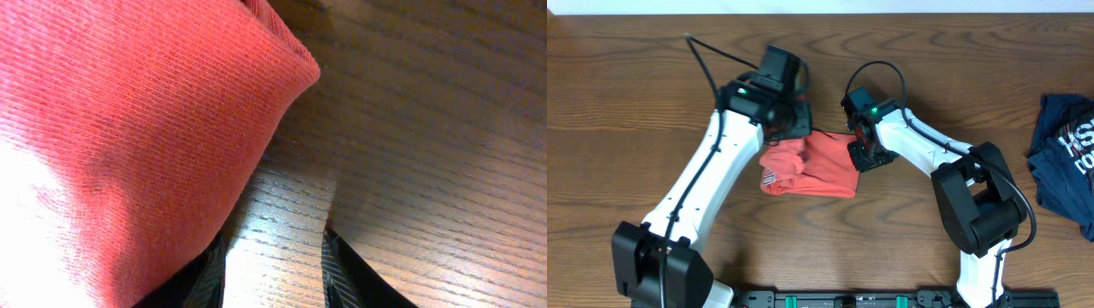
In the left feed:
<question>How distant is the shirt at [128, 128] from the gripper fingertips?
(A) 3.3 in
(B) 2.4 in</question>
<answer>(B)</answer>
